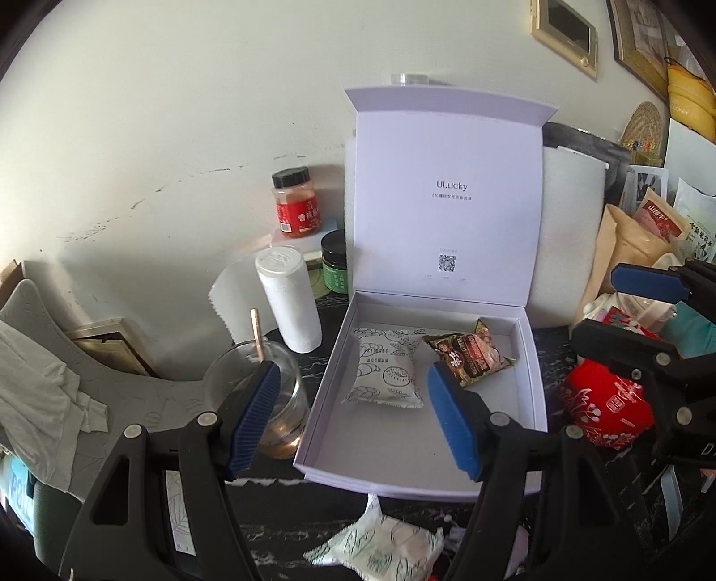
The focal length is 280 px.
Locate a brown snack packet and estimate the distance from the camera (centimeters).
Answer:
(467, 353), 29.3 centimeters

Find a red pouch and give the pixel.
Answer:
(604,409)

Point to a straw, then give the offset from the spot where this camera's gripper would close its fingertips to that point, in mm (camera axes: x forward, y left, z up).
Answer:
(258, 335), offset (97, 84, -6)

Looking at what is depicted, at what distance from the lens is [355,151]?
11.78 inches

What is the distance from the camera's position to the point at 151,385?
600mm

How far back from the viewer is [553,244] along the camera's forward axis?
0.27 metres

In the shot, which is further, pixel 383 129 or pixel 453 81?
pixel 453 81

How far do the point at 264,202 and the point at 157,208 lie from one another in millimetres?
223

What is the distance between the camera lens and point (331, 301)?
1.391ft

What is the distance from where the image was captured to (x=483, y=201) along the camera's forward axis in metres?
0.28

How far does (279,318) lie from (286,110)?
32.5 cm

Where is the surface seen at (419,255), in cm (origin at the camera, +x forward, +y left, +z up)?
(31.5, -7.7, 3.9)

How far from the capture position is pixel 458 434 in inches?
2.94

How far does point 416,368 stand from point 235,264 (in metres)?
0.25

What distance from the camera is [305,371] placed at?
333 mm

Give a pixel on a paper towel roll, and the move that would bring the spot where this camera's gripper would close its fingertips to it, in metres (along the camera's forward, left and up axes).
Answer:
[288, 299], offset (0.161, 0.071, 0.023)

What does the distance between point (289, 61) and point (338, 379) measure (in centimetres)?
46.3

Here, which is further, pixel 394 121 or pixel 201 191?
pixel 201 191

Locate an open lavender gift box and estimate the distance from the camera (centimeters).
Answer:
(532,380), 24.0 centimeters

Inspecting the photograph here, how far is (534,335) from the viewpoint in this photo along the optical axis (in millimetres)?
330

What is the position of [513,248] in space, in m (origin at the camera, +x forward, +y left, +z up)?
(0.282, -0.186, 0.048)

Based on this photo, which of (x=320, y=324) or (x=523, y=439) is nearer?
(x=523, y=439)
